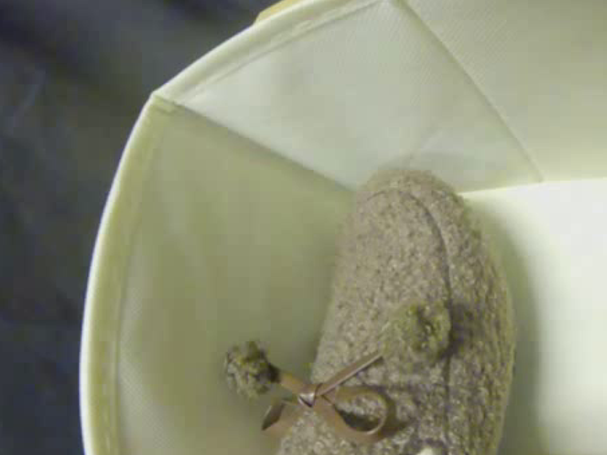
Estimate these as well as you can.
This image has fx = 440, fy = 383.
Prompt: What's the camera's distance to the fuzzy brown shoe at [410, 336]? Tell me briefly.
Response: Close to 11.1 centimetres.

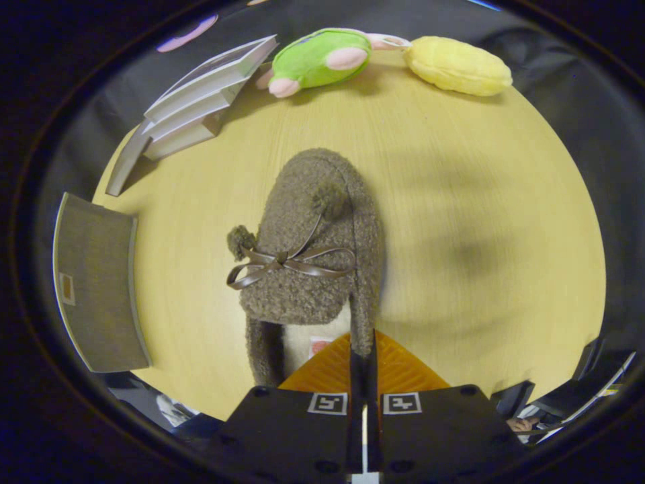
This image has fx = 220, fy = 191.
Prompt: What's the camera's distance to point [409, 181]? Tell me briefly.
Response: Close to 19.3 centimetres.

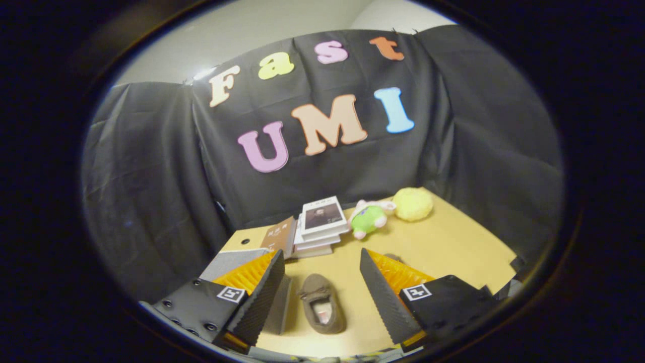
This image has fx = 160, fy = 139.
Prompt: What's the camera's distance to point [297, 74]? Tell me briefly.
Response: Close to 79.0 centimetres.

